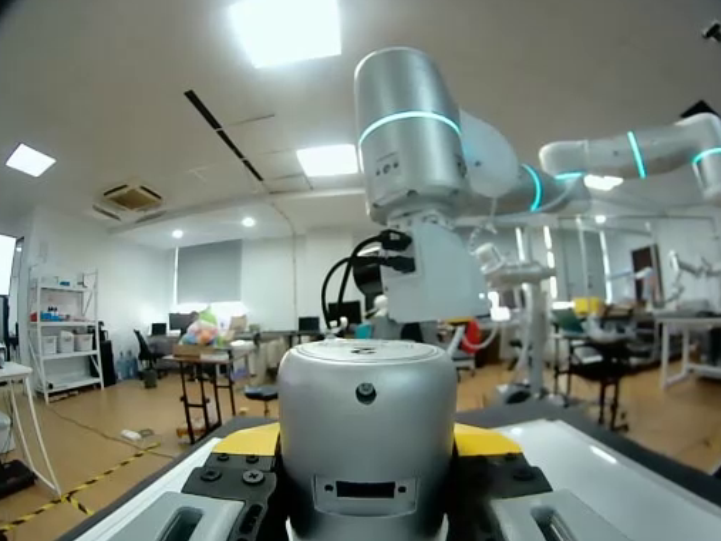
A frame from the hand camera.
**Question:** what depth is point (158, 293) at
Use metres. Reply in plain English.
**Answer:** As far as I can tell, point (158, 293) is 4.82 m from the camera.

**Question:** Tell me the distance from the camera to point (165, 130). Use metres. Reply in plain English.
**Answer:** The distance from the camera to point (165, 130) is 2.08 m.

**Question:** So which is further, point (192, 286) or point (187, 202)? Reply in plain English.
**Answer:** Of point (192, 286) and point (187, 202), the more distant from the viewpoint is point (192, 286).

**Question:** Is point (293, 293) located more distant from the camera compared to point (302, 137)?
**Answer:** Yes

